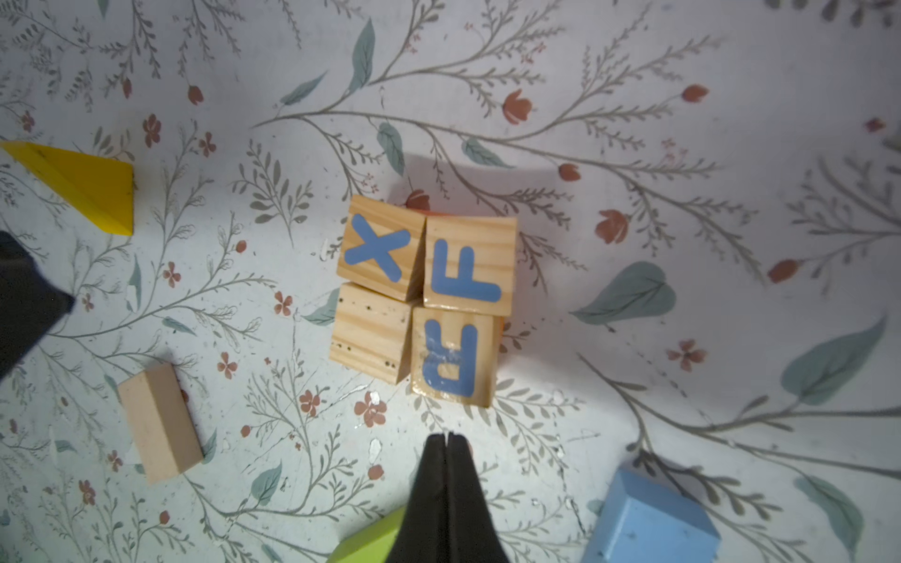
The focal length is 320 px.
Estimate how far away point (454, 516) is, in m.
0.063
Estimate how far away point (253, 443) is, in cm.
17.7
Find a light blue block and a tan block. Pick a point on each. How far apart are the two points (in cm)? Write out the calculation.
Light blue block: at (648, 521), depth ≈ 10.5 cm
Tan block: at (158, 423), depth ≈ 17.8 cm
Offset across the image ≈ 23.1 cm
Depth offset = 17.8 - 10.5 = 7.3 cm
Straight-line distance = sqrt(offset across the image^2 + depth offset^2) = sqrt(23.1^2 + 7.3^2) = 24.2 cm
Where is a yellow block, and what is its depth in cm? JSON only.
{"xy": [82, 186], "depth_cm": 17.2}
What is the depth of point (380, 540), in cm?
13.8
